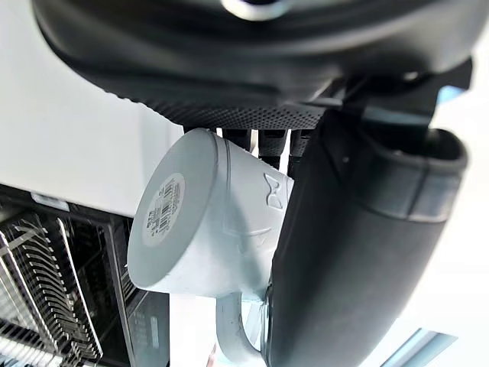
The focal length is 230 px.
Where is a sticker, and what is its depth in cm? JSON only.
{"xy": [165, 206], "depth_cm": 9.2}
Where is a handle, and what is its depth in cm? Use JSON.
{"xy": [234, 344], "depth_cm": 8.6}
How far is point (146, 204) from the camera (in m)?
0.108
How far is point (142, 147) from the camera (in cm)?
25.7
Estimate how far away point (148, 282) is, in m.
0.083
